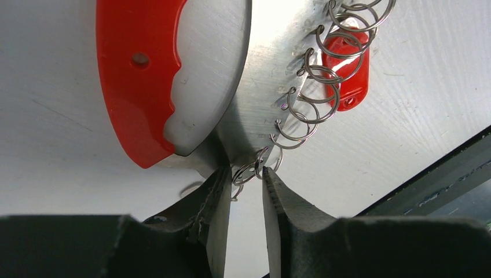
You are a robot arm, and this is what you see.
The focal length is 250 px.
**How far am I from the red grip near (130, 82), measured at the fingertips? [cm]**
Approx. 8.0 cm.

